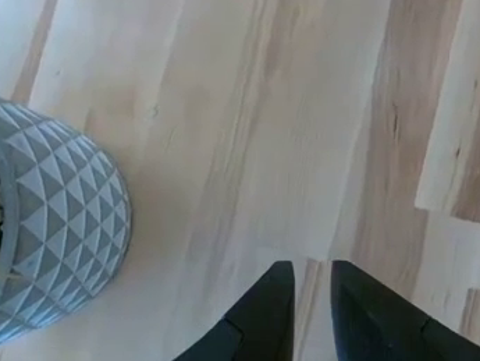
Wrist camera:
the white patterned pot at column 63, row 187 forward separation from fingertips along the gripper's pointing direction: 10 centimeters
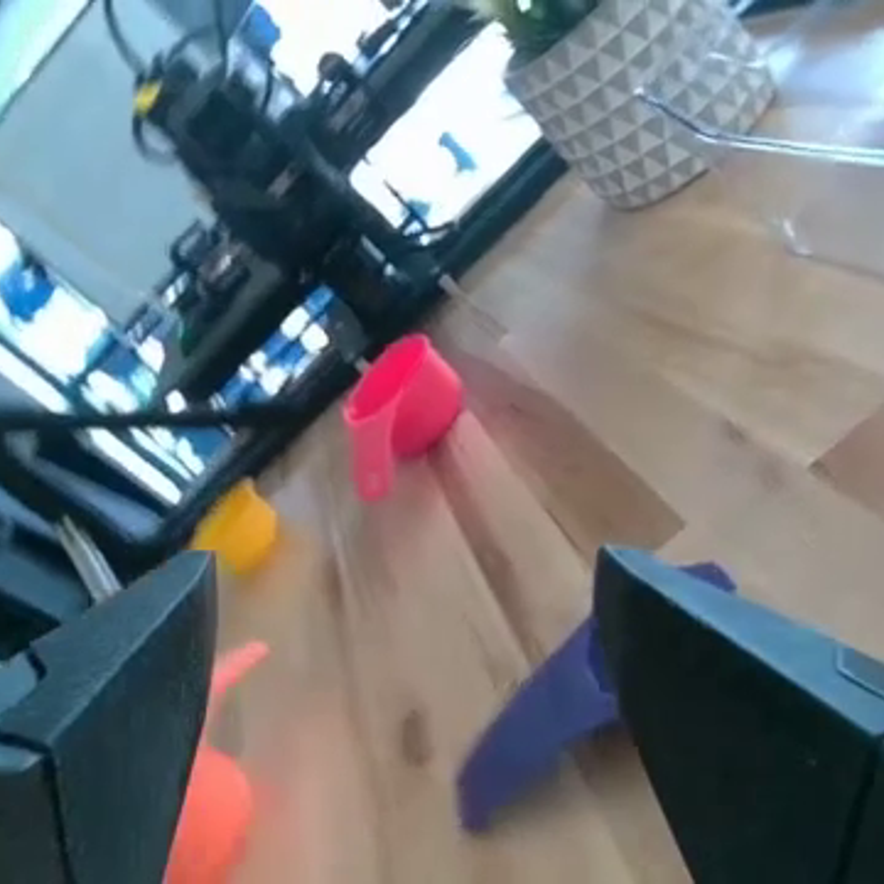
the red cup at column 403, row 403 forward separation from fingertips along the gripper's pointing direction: 40 centimeters
